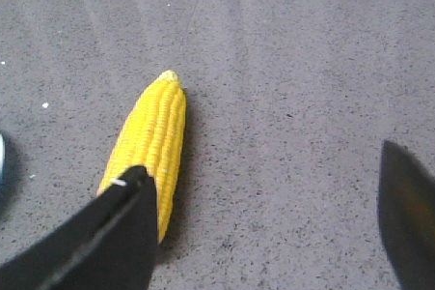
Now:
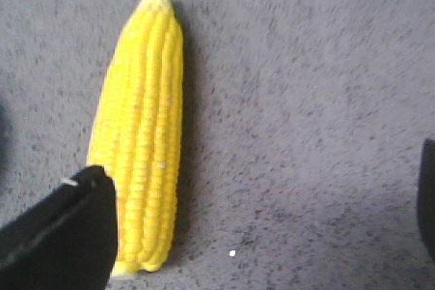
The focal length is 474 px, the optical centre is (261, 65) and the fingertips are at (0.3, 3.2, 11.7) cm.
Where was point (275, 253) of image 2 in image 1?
[248, 253]
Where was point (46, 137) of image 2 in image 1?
[66, 177]
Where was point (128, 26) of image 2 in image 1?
[147, 89]
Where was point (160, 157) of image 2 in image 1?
[164, 165]
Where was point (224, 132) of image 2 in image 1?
[212, 172]
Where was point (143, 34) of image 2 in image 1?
[158, 92]
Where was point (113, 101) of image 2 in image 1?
[131, 129]
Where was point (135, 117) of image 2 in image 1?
[148, 137]
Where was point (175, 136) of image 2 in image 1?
[175, 158]
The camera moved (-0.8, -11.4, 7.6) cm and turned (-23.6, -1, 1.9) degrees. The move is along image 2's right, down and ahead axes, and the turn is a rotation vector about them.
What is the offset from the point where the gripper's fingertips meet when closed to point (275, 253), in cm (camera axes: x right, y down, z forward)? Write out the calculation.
In image 1: (248, 253)
Lens distortion: small
Corrected for the turn = (248, 253) rotated by (23.6, 1, -1.9) degrees = (260, 49)
Disparity in y = 49 - 253 = -204 px
Pixels from centre = 49 - 65 = -16 px
Depth = (focal length * move down - pixels from centre * move ahead) / disparity = (474 * (-11.4) - (-16) * 7.6) / (-204) = (-5403.6 - (-121.6)) / (-204) = -5282 / (-204) = 25.9 cm
Right of the camera = (x - centre x) * depth / focal length = (275 - 261) * 25.9 / 474 = 0.8 cm
Down from the camera = (y - centre y) * depth / focal length = (253 - 65) * 25.9 / 474 = 10.3 cm
Offset = (right, down, depth) - fingertips = (0.8, 10.3, 25.9) - (0.3, 3.2, 11.7) = (0.5, 7.1, 14.2) cm
If I closed now, would that point be between the fingertips? no
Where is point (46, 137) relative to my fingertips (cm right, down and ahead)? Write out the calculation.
In image 1: (66, 177)
Lens distortion: small
Corrected for the turn = (66, 177) rotated by (23.6, 1, -1.9) degrees = (79, -15)
Disparity in y = -15 - 137 = -152 px
Pixels from centre = -15 - 65 = -80 px
Depth = (focal length * move down - pixels from centre * move ahead) / disparity = (474 * (-11.4) - (-80) * 7.6) / (-152) = (-5403.6 - (-608)) / (-152) = -4795.6 / (-152) = 31.6 cm
Right of the camera: about -14.1 cm
Down from the camera: about 4.8 cm
Offset = (right, down, depth) - fingertips = (-14.1, 4.8, 31.6) - (0.3, 3.2, 11.7) = (-14.4, 1.6, 19.9) cm
If I closed now, would that point be between the fingertips? no
